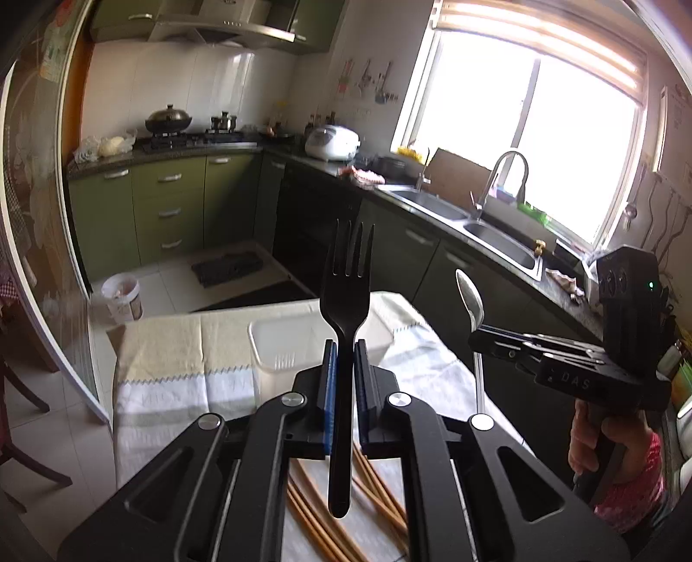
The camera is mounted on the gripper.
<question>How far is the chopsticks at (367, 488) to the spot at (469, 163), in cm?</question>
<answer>It's about 149.9 cm.</answer>
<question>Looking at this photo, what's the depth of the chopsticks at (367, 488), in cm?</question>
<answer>Its depth is about 25.6 cm.</answer>
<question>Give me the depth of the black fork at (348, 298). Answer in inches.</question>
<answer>The black fork at (348, 298) sits about 5.3 in away.</answer>
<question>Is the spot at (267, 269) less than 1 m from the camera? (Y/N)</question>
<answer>N.</answer>
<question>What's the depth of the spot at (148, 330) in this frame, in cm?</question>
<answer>The depth is 35.8 cm.</answer>
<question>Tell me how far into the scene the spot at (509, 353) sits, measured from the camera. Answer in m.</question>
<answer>Somewhere near 0.162 m.</answer>
